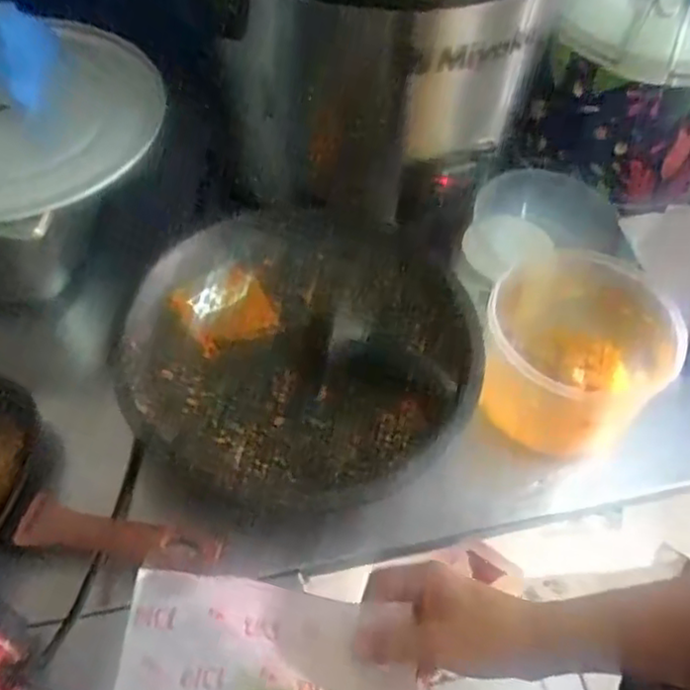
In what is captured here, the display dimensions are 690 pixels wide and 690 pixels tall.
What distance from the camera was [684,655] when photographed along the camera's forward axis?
1.449ft

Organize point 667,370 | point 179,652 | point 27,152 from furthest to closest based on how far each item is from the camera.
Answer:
point 27,152 → point 667,370 → point 179,652

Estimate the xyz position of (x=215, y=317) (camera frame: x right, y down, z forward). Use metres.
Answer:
(-0.135, -0.028, 0.689)

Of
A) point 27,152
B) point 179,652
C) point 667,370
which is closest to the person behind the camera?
point 179,652

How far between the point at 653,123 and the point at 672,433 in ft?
1.123

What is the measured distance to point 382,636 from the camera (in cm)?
47.5

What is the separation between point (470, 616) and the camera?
47.3 cm

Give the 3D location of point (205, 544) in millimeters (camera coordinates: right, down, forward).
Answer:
(-119, 170, 560)

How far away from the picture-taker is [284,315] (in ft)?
2.337

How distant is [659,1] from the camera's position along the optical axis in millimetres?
701

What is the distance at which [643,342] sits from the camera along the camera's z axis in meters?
0.679

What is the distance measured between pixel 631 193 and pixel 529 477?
391mm

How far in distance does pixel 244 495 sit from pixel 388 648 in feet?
0.559

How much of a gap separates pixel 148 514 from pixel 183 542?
38 mm

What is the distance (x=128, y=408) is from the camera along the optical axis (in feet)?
1.899

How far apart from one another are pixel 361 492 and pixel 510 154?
413mm

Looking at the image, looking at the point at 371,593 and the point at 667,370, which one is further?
the point at 667,370

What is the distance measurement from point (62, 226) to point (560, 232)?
0.605 m

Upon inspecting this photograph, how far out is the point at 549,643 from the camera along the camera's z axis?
462 millimetres

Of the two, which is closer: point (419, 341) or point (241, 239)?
point (419, 341)

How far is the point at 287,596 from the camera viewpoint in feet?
1.710

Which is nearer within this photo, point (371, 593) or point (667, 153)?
point (371, 593)

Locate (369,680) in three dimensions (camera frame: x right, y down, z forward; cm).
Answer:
(1.8, 24.7, 49.2)
